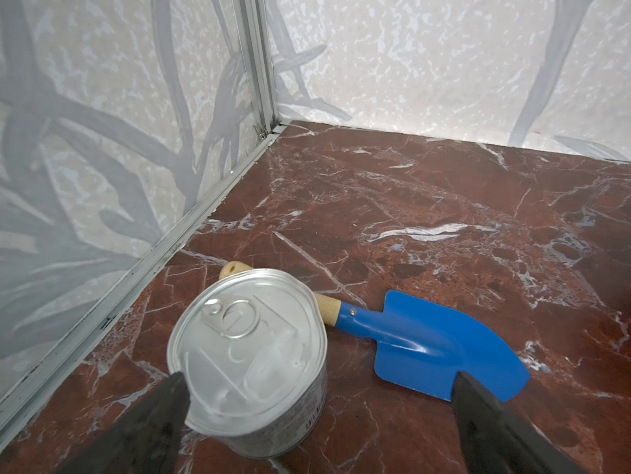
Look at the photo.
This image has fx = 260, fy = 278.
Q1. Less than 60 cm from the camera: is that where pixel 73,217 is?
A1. Yes.

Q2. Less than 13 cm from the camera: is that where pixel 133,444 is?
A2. Yes.

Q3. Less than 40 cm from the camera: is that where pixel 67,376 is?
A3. Yes.

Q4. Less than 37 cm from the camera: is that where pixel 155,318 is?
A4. Yes.

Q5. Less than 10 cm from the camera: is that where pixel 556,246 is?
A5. No.

